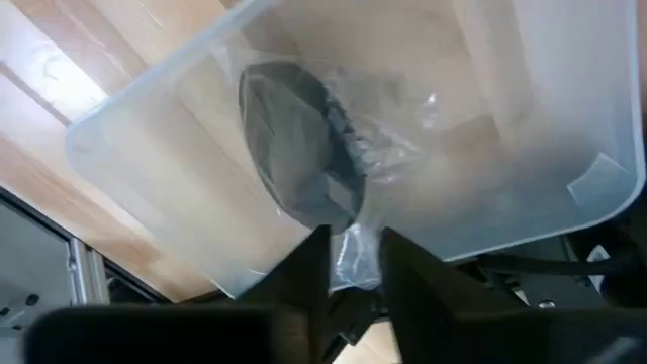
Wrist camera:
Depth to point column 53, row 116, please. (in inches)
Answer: 7.9 in
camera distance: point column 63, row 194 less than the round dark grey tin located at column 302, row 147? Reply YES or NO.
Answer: NO
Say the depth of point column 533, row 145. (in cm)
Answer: 17.7 cm
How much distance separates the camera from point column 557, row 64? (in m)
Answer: 0.150 m
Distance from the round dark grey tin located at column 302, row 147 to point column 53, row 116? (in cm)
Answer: 17.2 cm
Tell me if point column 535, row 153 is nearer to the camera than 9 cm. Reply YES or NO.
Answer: NO
